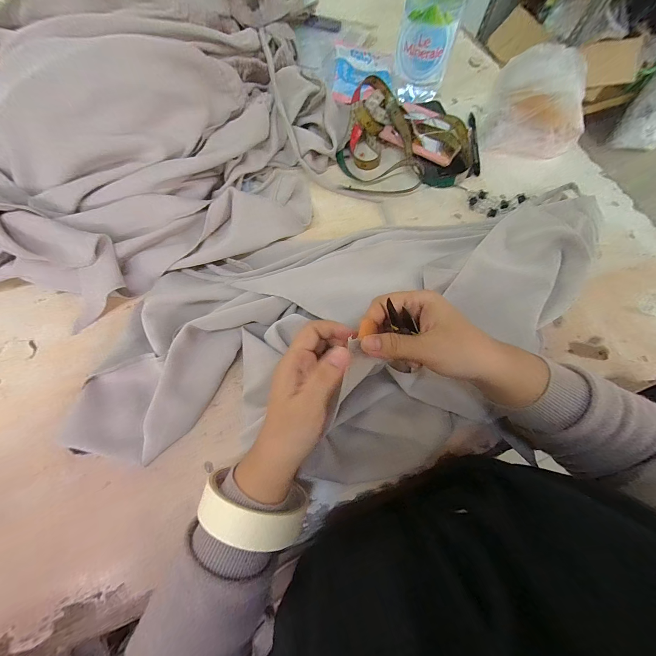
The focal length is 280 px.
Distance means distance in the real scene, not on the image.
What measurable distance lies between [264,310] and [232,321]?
1.45 inches

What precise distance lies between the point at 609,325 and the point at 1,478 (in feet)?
2.298

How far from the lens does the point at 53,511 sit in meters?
0.280

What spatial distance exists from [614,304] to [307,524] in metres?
0.446

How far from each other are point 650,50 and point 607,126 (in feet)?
0.977

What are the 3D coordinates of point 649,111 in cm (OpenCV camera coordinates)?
(155.1, -104.5, 135.3)

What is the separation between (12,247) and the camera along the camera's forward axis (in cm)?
31.1

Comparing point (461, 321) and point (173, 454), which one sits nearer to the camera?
point (461, 321)

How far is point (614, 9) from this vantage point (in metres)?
1.029

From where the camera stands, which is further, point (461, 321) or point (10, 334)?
point (10, 334)

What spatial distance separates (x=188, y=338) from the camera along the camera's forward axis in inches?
11.65

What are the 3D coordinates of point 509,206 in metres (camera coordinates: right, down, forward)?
(0.257, -0.173, 0.397)

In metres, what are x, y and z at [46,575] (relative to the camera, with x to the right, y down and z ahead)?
(-0.266, 0.233, 0.265)

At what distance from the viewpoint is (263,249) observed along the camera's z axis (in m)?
0.369

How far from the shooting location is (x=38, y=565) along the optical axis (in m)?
0.267

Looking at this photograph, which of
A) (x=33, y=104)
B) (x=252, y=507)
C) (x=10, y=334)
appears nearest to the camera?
(x=252, y=507)

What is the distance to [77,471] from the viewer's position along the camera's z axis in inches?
11.46

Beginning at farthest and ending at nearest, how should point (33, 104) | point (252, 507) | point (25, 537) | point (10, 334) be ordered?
point (10, 334) > point (33, 104) > point (25, 537) > point (252, 507)

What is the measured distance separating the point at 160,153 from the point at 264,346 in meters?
0.292

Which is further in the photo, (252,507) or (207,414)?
(207,414)

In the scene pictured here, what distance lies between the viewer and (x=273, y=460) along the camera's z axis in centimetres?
20.9

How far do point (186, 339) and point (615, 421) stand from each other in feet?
1.299

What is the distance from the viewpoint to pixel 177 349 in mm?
293
